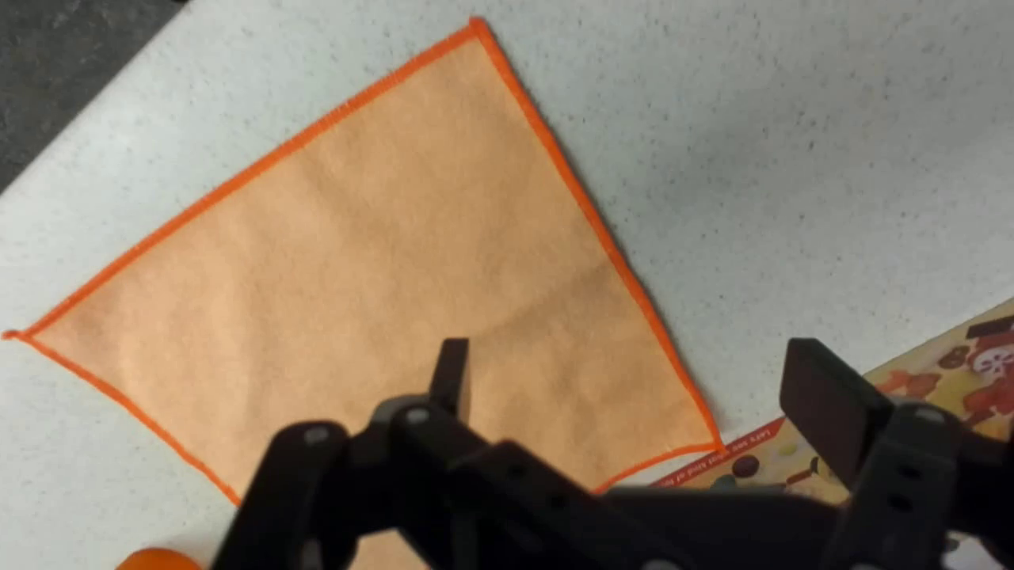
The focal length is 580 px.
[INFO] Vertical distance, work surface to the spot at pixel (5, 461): 0 millimeters
